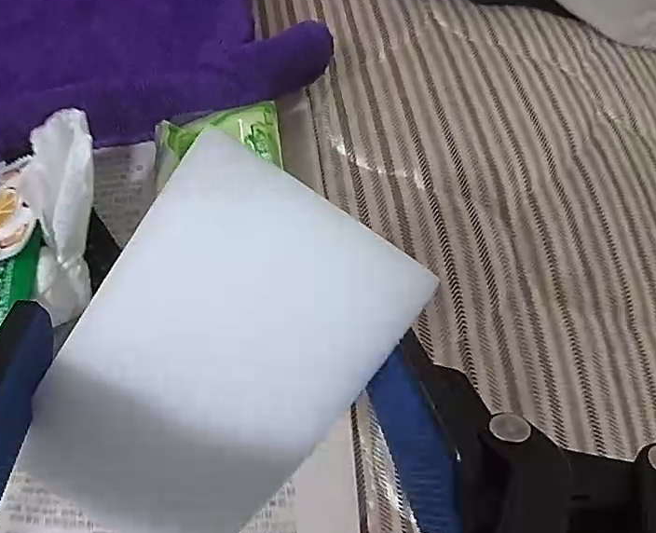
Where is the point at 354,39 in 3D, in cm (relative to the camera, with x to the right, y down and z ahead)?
(1.7, -11.7, 28.5)

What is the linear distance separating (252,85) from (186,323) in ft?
0.521

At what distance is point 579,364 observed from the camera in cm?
21.9

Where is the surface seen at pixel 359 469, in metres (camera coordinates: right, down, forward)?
(0.014, 0.074, 0.200)

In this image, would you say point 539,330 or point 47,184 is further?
point 539,330

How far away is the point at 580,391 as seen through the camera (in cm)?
21.4

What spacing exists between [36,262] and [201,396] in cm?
14.3

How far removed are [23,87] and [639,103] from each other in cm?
33.8

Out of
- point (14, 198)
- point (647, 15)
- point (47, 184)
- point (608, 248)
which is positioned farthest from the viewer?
point (647, 15)

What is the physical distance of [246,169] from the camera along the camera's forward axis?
9.5cm

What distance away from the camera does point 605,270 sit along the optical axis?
23.6cm

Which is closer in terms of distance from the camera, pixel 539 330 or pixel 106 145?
pixel 539 330

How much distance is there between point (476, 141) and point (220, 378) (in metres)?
0.203

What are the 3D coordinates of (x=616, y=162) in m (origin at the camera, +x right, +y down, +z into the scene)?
(0.147, -0.044, 0.259)

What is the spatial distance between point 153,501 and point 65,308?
14.1 cm

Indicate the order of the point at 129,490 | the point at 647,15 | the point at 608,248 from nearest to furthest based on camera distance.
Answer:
the point at 129,490 < the point at 608,248 < the point at 647,15

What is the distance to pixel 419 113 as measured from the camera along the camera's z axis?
266 millimetres

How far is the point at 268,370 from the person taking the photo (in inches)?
3.78

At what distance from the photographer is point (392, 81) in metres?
0.274

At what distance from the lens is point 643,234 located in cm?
24.4

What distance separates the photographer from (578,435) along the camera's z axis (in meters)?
0.207

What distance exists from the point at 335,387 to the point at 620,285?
0.188 meters

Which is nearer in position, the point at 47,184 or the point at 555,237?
the point at 47,184
